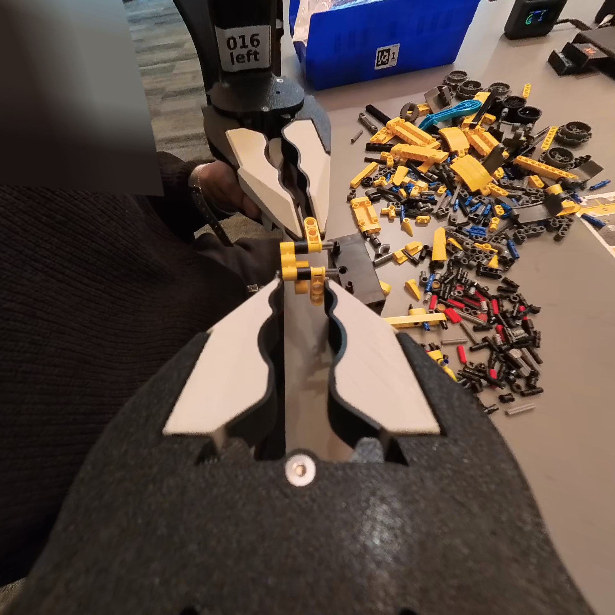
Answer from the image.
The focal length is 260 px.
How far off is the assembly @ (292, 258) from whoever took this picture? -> Looks like 14.5 centimetres.
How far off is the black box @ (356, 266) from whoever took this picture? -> Looks like 16.9 centimetres.
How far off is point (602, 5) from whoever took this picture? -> Looks like 53.0 centimetres.
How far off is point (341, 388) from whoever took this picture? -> Looks like 7.4 centimetres.
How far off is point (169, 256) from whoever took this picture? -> Looks like 28.1 centimetres.
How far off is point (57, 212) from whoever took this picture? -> Looks like 18.7 centimetres.
